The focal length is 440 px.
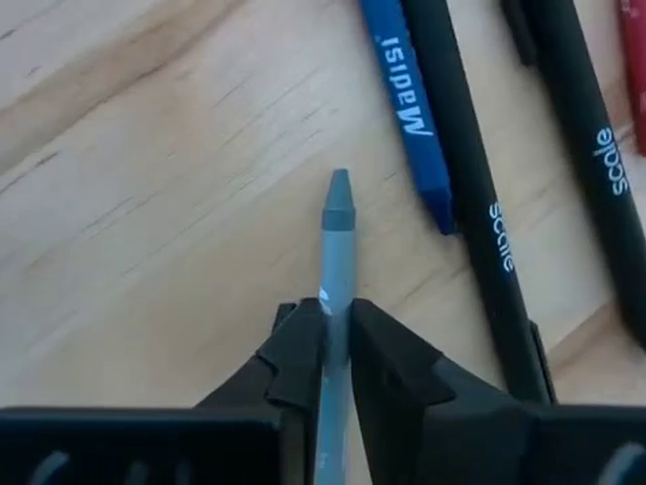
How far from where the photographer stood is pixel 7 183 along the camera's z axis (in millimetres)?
80

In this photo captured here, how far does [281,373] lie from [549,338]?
88mm

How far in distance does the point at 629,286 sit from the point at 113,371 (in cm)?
13.2

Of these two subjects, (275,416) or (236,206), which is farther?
(236,206)

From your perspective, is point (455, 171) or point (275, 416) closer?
point (275, 416)

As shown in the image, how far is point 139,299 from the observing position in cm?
9.1

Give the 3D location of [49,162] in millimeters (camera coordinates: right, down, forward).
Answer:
(-53, -16, 82)

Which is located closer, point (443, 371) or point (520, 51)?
point (443, 371)

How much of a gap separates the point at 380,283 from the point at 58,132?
75 millimetres

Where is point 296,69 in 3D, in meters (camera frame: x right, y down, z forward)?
(-0.006, -0.036, 0.091)

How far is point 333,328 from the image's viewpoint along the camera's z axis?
0.100m

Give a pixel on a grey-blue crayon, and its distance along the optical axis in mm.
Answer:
(335, 236), 96 mm

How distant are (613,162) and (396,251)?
2.28 inches

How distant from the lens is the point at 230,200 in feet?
0.303

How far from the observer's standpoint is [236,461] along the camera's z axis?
36 mm

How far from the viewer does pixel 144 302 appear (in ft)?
0.300

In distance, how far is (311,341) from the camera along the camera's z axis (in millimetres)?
81

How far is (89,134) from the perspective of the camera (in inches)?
3.26
